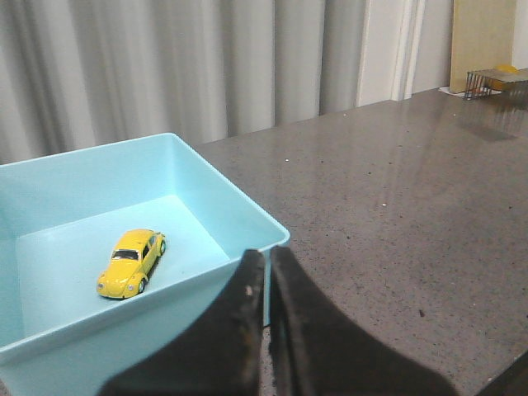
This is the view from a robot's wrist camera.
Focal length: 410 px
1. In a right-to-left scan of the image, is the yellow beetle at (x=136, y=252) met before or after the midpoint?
After.
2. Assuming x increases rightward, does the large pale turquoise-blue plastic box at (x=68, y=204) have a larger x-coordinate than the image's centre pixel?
No.
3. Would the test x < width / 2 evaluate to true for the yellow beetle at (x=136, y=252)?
Yes.
